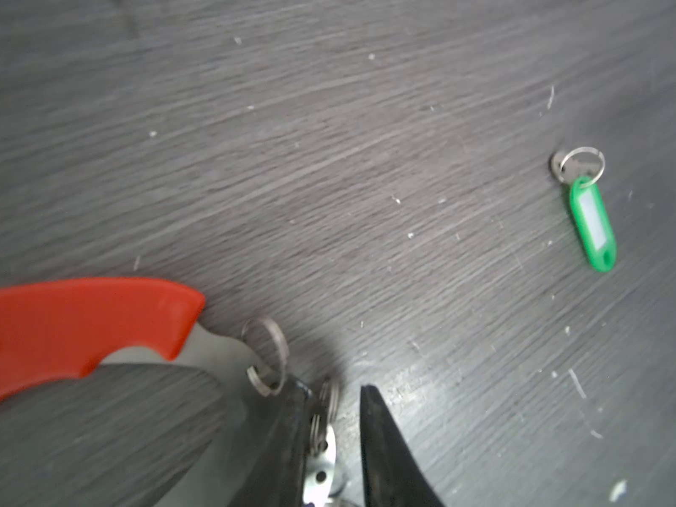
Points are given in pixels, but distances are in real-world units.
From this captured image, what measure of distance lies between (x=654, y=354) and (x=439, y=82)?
18.1 centimetres

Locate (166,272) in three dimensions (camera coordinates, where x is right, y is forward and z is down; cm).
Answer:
(-5.5, 8.8, 0.5)

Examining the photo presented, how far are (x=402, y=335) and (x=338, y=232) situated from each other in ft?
0.151

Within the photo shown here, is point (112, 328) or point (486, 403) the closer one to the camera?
point (112, 328)

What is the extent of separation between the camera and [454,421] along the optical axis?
0.394 ft

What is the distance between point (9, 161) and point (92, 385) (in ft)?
0.212

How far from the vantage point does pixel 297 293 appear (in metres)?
0.101

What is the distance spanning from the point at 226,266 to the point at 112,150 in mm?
48

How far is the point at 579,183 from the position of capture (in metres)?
0.144

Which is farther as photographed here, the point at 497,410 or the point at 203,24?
the point at 497,410

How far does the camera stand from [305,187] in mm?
104

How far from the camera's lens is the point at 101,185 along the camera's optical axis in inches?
3.29

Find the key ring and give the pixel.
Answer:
(593, 222)

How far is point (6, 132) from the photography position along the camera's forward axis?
0.252 ft

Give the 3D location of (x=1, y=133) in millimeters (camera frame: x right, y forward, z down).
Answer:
(-96, 76, -32)

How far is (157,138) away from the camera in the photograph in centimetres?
8.9

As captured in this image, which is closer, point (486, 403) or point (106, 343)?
point (106, 343)

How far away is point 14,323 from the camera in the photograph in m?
0.074
